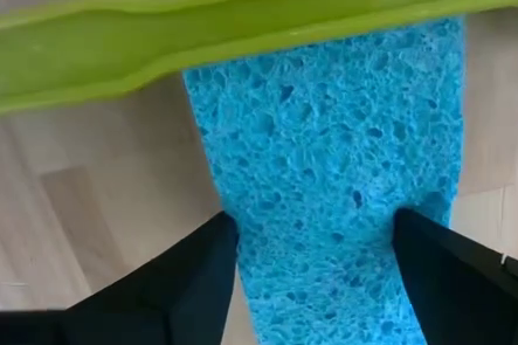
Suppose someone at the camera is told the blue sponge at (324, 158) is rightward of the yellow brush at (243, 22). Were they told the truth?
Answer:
yes
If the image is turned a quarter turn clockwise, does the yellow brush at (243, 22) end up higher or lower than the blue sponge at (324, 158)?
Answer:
higher
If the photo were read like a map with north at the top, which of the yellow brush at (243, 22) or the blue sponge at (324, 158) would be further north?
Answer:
the yellow brush
